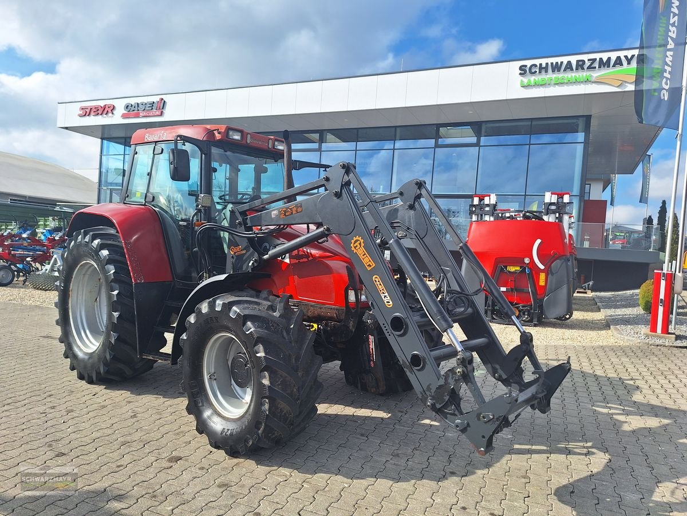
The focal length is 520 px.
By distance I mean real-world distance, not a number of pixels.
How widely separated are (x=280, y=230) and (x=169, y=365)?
2731 millimetres

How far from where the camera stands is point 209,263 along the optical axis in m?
4.91

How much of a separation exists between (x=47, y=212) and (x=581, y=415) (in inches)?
1317

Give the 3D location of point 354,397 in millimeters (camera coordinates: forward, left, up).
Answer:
(5289, -114, -1430)

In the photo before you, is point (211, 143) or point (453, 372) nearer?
point (453, 372)

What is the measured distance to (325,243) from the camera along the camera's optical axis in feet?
14.6

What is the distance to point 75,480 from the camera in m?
3.30

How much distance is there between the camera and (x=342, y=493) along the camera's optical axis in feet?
10.8

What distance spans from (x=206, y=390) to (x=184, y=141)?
2371mm

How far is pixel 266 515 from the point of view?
9.84ft

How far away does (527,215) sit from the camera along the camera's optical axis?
11945mm

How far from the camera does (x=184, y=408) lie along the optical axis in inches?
187

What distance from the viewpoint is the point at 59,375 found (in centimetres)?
564

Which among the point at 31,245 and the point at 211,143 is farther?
the point at 31,245

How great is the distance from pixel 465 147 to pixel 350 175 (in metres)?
17.7

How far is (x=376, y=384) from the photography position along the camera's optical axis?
5.16 m

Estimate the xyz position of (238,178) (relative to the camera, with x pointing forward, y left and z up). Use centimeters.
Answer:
(514, 105, 80)

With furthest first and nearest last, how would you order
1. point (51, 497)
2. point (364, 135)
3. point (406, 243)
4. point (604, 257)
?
1. point (364, 135)
2. point (604, 257)
3. point (406, 243)
4. point (51, 497)

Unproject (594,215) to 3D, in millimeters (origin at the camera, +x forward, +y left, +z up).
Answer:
(26672, -12984, 2176)

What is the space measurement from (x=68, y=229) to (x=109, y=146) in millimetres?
24494

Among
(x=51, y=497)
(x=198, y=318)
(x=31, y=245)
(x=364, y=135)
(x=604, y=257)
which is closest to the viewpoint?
(x=51, y=497)

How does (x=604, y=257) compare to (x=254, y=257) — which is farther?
(x=604, y=257)

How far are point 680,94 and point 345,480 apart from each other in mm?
10157
